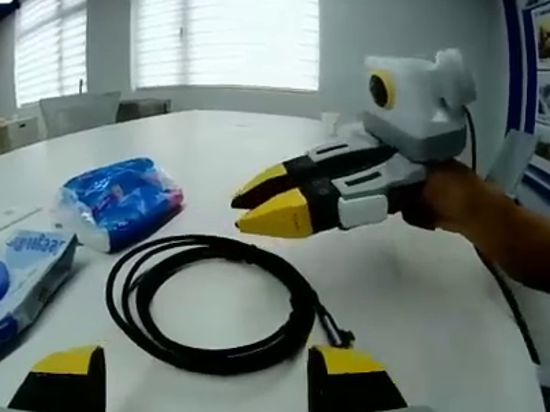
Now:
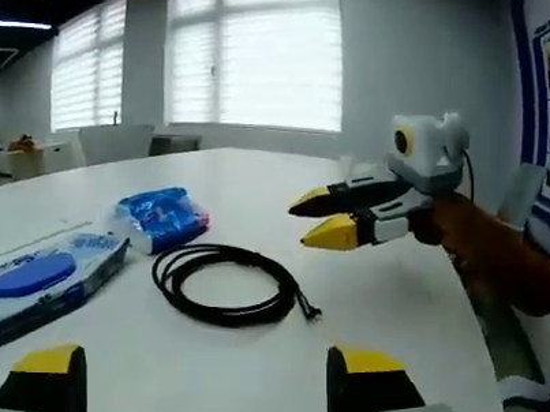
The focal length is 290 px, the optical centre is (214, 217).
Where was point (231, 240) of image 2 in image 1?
[213, 224]
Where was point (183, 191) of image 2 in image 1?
[149, 162]
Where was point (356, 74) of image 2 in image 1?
[334, 32]
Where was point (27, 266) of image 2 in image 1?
out of view
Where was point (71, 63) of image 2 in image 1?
[34, 35]
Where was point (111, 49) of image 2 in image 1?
[74, 17]
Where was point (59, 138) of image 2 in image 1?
[24, 113]
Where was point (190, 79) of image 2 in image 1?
[157, 42]
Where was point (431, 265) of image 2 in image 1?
[454, 247]
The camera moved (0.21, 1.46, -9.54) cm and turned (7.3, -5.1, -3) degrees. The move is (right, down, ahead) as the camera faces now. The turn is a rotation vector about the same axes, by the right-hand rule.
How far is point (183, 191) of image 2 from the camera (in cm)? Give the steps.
In image 1: (149, 162)
Lens distortion: small
Corrected for the turn = (149, 162) rotated by (-7.3, 5.1, 3) degrees = (178, 198)
Disparity in y = 198 - 191 = 7 px, too small to triangulate
Depth ≈ 45.3 cm
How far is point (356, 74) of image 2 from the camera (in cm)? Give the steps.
In image 1: (334, 32)
Lens distortion: too large to triangulate
Depth ≈ 182.1 cm
